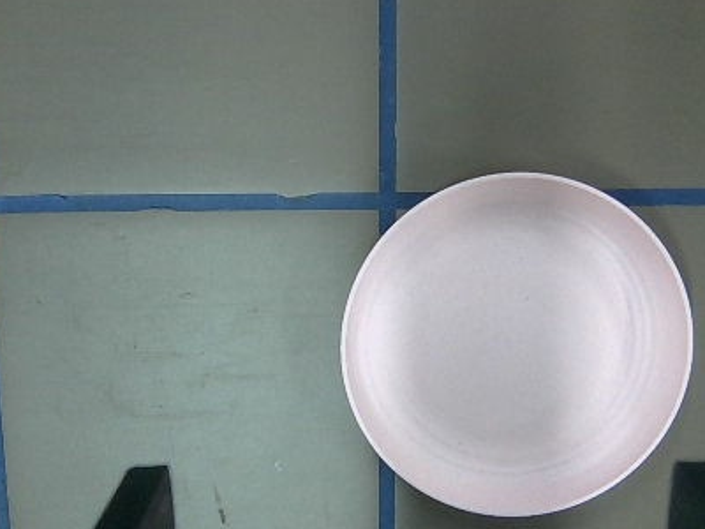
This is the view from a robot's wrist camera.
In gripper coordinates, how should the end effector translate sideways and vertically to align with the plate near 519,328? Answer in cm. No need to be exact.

Move the gripper 7 cm right and 5 cm down.

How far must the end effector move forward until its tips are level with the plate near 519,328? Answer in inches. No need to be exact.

Close to 12 in.

